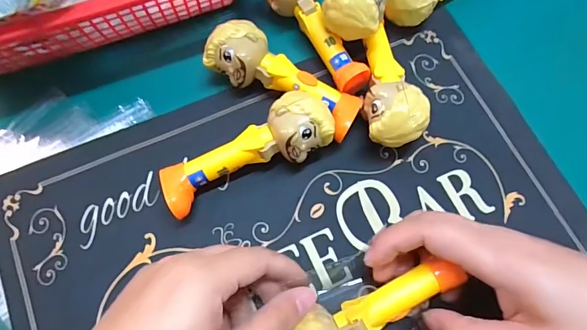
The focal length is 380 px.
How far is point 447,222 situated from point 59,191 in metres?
0.26

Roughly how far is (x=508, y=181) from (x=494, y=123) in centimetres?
4.6

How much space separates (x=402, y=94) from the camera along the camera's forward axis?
9.89 inches

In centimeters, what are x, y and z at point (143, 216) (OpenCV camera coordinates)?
(-10.7, 3.6, 27.0)

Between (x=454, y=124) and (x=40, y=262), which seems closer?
(x=40, y=262)

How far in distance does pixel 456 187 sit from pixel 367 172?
6.7 centimetres

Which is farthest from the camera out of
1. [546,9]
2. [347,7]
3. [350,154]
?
[546,9]

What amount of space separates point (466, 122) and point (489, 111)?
20 millimetres

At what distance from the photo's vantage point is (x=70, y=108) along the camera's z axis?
11.79 inches

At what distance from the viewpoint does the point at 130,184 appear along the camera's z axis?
10.83 inches

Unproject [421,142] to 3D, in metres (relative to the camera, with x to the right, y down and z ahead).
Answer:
(0.098, -0.017, 0.288)

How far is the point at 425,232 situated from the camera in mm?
201

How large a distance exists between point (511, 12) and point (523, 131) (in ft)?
0.82

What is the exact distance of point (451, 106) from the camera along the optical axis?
0.978 ft

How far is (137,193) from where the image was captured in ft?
0.90

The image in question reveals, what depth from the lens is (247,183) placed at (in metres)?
0.28

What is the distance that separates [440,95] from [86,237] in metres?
0.28

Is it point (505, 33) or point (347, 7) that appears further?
point (505, 33)

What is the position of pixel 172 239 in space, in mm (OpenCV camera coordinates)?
(-85, 52, 263)

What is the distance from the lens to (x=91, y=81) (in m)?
0.31

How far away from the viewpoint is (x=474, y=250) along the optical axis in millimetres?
192

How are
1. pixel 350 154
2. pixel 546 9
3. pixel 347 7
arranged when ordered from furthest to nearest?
pixel 546 9 > pixel 350 154 > pixel 347 7

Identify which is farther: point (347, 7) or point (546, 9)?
point (546, 9)
